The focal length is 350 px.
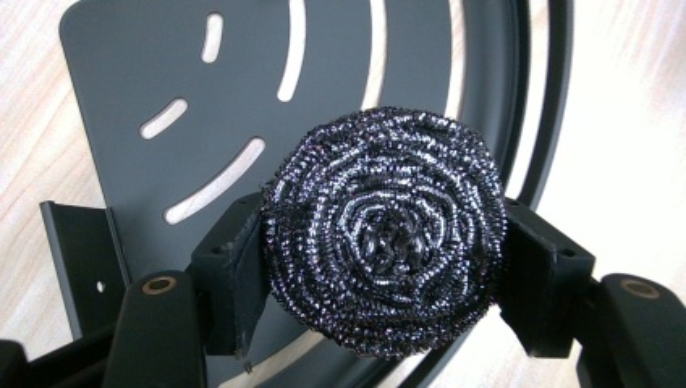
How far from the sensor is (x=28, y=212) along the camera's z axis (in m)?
0.156

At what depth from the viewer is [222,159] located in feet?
0.537

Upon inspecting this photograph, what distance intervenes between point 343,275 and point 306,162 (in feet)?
0.073

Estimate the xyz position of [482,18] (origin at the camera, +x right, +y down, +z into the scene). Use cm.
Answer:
(7.1, -9.0, 17.8)

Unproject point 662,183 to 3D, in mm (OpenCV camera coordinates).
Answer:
(163, -6, 178)

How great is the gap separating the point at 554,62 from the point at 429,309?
0.427 feet

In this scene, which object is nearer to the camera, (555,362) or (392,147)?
(392,147)

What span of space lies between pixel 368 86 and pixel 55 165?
14.9 centimetres

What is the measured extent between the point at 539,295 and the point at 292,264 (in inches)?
1.94

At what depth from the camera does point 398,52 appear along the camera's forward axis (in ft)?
0.571

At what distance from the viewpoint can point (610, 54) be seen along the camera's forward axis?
18.3 cm

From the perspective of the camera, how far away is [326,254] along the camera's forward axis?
0.212 feet

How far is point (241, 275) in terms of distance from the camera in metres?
0.070

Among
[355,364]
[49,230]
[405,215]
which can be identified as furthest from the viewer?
[355,364]

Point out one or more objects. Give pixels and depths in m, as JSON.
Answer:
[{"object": "round steel-wool scourer", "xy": [385, 231], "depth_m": 0.063}, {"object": "dark grey quarter-round slotted rack", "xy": [162, 73], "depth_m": 0.166}]

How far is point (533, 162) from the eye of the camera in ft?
0.461

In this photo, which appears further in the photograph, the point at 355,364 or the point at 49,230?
the point at 355,364

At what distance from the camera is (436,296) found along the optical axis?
0.216 ft
